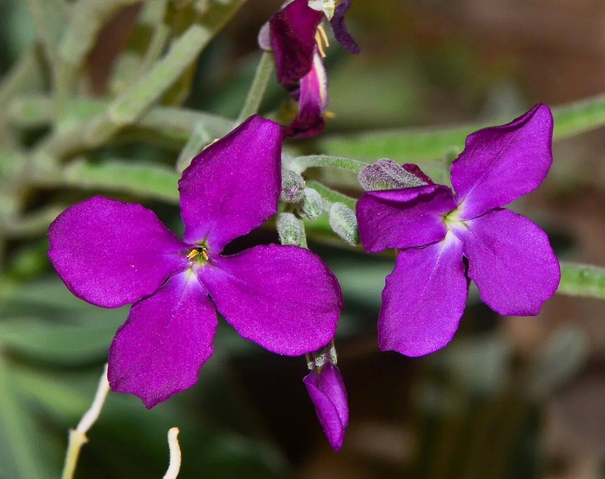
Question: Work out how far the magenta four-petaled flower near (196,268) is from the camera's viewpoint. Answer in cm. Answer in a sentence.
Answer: Looking through the camera, the magenta four-petaled flower near (196,268) is about 16.3 centimetres away.

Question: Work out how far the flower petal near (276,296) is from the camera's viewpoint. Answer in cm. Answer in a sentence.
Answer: Looking through the camera, the flower petal near (276,296) is about 15.3 centimetres away.

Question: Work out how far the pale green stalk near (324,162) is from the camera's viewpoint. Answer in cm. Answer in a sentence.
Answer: Looking through the camera, the pale green stalk near (324,162) is about 15.9 centimetres away.

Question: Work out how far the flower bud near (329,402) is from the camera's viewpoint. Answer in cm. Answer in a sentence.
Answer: Looking through the camera, the flower bud near (329,402) is about 15.3 centimetres away.

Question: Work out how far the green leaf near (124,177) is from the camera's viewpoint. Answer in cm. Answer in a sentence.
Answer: Looking through the camera, the green leaf near (124,177) is about 20.3 centimetres away.

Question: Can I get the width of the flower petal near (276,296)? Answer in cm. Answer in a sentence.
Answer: The breadth of the flower petal near (276,296) is about 1.4 centimetres.

